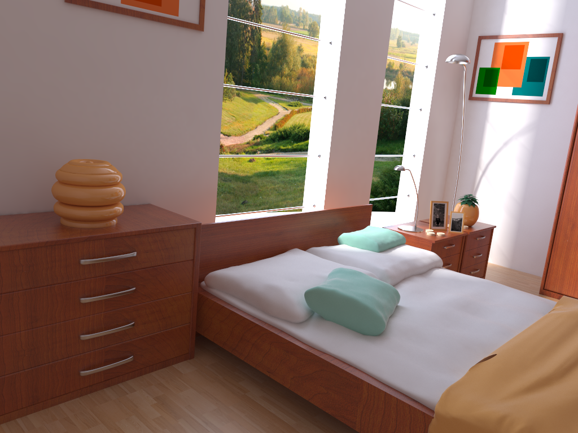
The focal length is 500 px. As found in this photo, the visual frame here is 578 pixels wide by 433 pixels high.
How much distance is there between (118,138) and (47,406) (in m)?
1.10

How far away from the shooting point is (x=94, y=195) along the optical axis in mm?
1809

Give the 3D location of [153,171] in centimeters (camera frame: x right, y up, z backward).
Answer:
(-63, 21, -235)

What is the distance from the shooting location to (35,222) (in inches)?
73.0

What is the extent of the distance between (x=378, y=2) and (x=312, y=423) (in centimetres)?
263

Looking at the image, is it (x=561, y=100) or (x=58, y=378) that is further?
(x=561, y=100)

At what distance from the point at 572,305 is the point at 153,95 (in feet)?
7.10

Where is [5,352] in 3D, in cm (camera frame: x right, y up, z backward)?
(-93, -45, -164)

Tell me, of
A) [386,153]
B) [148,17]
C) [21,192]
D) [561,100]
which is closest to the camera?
[21,192]

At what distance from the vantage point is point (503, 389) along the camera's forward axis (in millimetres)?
1541

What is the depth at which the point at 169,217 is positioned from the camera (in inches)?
84.1

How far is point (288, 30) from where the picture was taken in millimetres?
5252

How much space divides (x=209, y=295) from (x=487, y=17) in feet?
11.0

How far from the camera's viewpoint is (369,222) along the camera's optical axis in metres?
3.27

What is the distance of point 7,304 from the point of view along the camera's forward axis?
161 centimetres

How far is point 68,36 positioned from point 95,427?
1.46 meters

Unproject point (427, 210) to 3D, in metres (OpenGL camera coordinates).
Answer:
(1.20, 0.05, -4.33)

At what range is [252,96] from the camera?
205 inches

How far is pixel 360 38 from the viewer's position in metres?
3.21

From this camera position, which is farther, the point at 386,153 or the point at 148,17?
the point at 386,153

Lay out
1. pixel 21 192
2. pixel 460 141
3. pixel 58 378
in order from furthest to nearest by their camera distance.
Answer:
pixel 460 141, pixel 21 192, pixel 58 378

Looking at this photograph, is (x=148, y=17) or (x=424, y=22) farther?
(x=424, y=22)

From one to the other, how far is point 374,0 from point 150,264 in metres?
2.30
